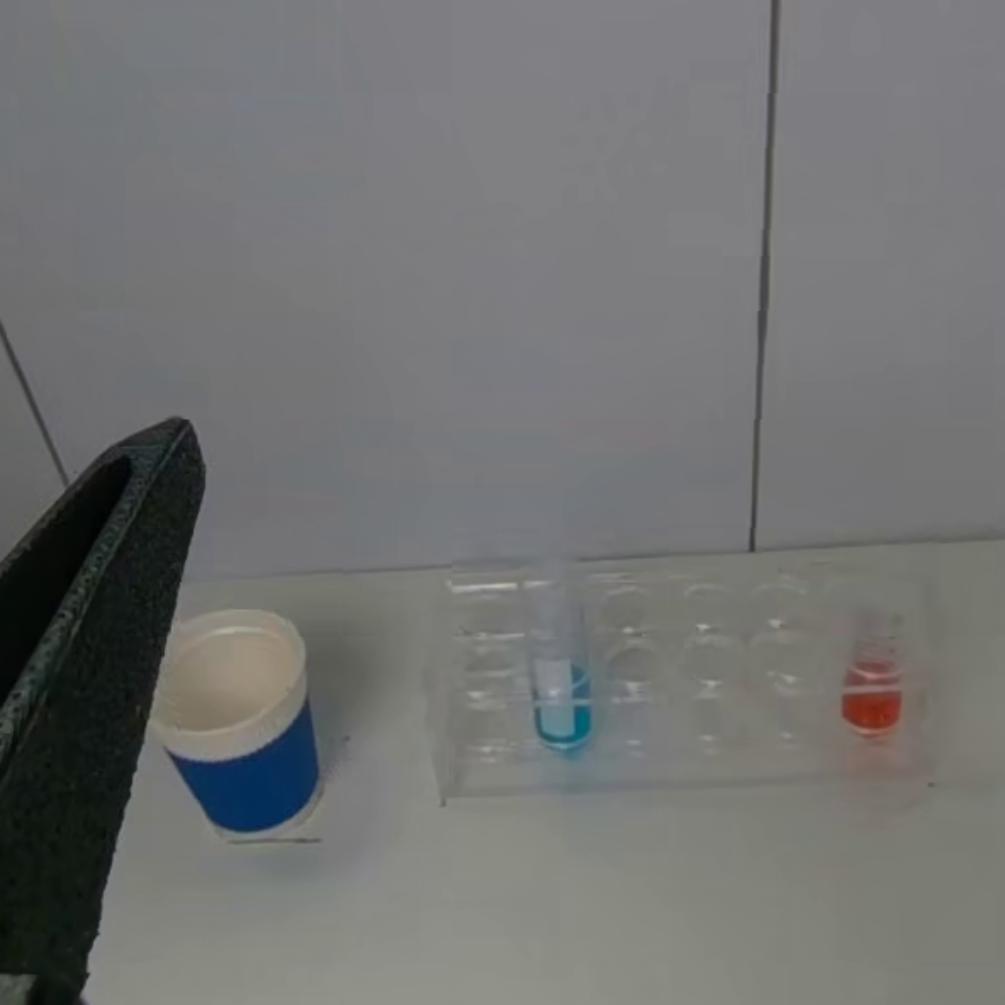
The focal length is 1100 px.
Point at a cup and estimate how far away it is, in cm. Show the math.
Pixel: (231, 705)
Endpoints: (218, 611), (244, 835)
Size in the image = √((244 - 218)² + (835 - 611)²) = 226 px
Physical size ≈ 10.7 cm
Distance from the camera = focal length × physical size / size in the image = 1100 × 10.7 / 226 = 52.1 cm
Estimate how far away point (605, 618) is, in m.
0.614
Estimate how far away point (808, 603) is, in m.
0.618
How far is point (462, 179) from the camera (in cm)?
52.6
